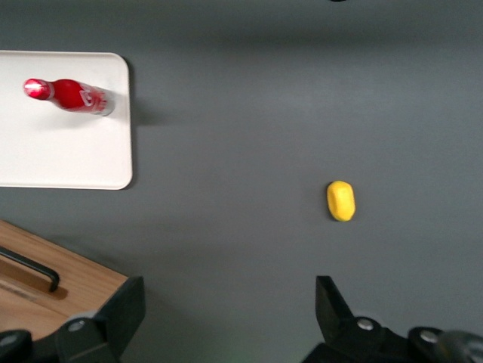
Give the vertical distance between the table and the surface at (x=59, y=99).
Its height is 15.0 cm.
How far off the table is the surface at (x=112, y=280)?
It's 3.3 cm up.
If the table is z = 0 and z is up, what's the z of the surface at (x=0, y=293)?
Its height is 17.8 cm.
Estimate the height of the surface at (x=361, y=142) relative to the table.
Its height is 0.0 cm.
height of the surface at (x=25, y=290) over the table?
Its height is 15.6 cm.
